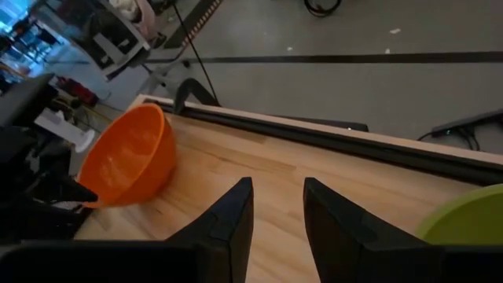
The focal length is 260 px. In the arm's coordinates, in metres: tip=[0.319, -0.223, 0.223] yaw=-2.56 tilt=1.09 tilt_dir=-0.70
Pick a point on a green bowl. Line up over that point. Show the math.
Green bowl: pixel (471, 216)
Going straight down, the gripper lands at: (369, 276)
Error right in the picture ~ 0.097 m
Error up in the picture ~ 0.026 m
Picture right, in the arm's axes = (cos(yaw), sin(yaw)) = (cos(-2.56), sin(-2.56)) = (-0.836, -0.549)
Picture up, in the arm's axes = (-sin(yaw), cos(yaw)) = (0.549, -0.836)
Move = error right * picture right + error up * picture up = 0.097 * (-0.836, -0.549) + 0.026 * (0.549, -0.836) = (-0.067, -0.075) m
Target = tip + move = (0.319, -0.223) + (-0.067, -0.075) = (0.252, -0.298) m
Length of the move = sqrt((-0.067)**2 + (-0.075)**2) = 0.101 m
Lined up before moving (within 0.02 m)? 0.101 >= 0.02, so no
